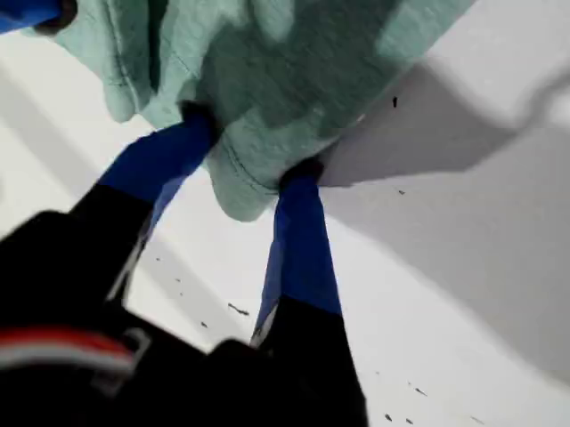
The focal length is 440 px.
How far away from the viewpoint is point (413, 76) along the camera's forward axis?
0.385ft

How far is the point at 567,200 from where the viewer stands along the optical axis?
11.4 cm

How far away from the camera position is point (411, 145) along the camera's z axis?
0.419 ft

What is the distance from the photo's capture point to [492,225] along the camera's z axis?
0.127 meters

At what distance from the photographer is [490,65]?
107mm
